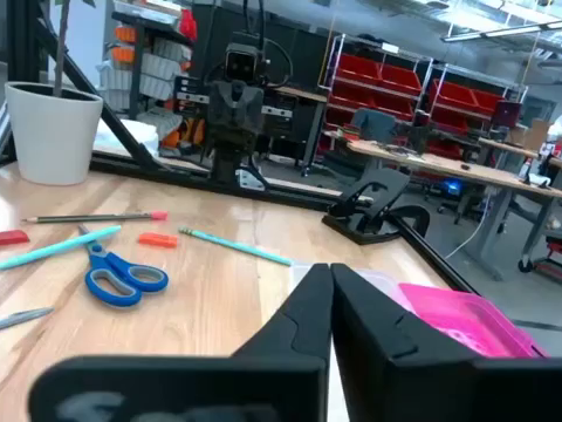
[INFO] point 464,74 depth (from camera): 4.64 m
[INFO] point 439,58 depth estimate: 4.93 m
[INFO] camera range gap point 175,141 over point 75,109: 2.93 m
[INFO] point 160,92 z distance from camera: 2.75 m
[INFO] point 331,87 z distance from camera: 4.36 m
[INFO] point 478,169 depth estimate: 2.85 m
